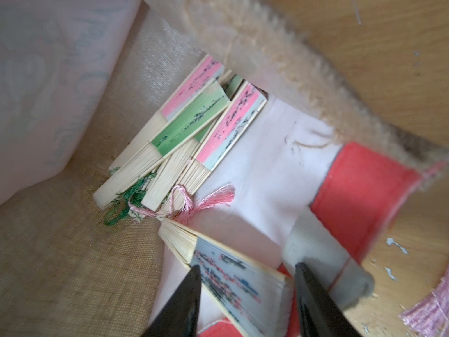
In this camera frame, the fingers aim at the pink tassel at column 436, row 317 once they move down.
The lateral offset of the pink tassel at column 436, row 317 from the gripper fingertips is 5.9 inches to the right.
For the fingertips to be even with the pink tassel at column 436, row 317, the arm must advance 0.8 inches.
